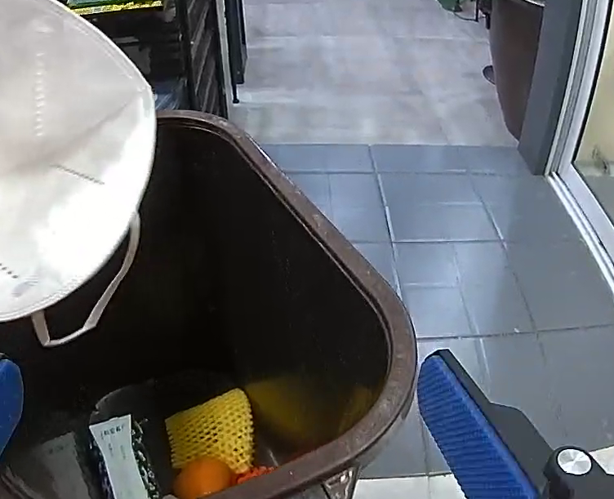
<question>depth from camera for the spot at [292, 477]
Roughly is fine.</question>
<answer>17 centimeters</answer>
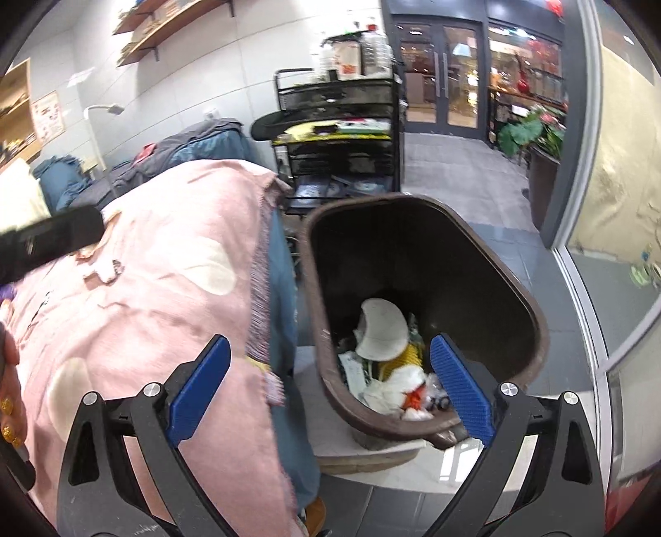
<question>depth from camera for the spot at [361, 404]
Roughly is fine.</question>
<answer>15 centimeters</answer>
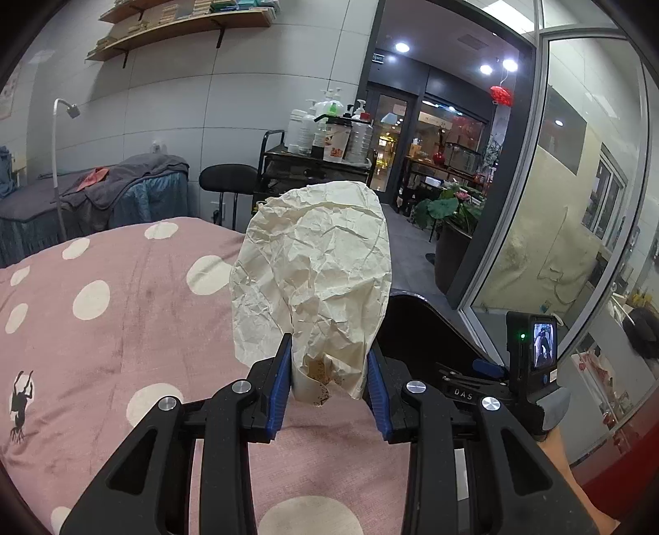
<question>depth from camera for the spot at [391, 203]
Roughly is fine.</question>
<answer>432 centimeters</answer>
